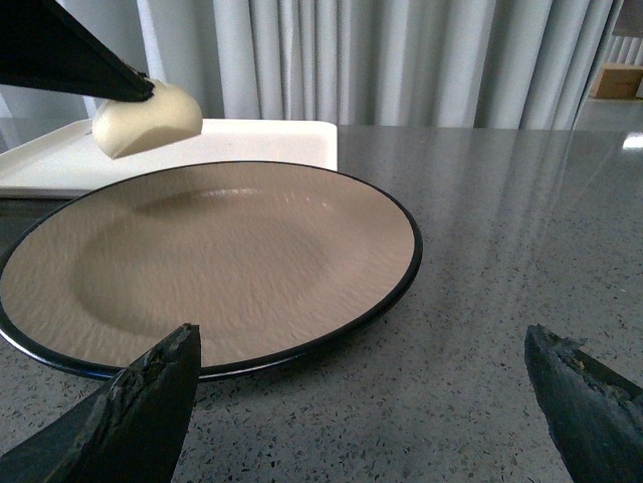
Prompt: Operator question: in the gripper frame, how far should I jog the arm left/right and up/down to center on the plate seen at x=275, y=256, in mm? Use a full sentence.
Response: The alignment correction needed for the plate seen at x=275, y=256 in the gripper's frame is 38 mm left and 66 mm down.

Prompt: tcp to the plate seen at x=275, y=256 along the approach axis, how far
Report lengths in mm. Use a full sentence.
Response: The axial distance from the jaws to the plate seen at x=275, y=256 is 146 mm.

